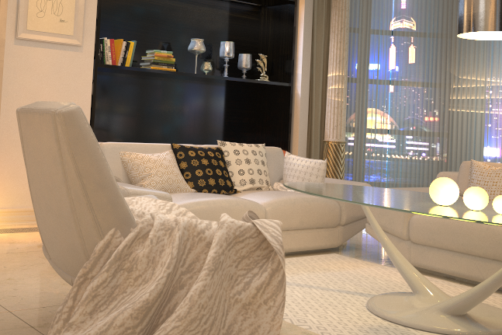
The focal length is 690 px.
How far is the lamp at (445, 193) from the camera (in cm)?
350.2
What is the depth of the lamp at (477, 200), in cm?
336.0
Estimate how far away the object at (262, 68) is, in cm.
749.9
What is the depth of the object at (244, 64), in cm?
767.5
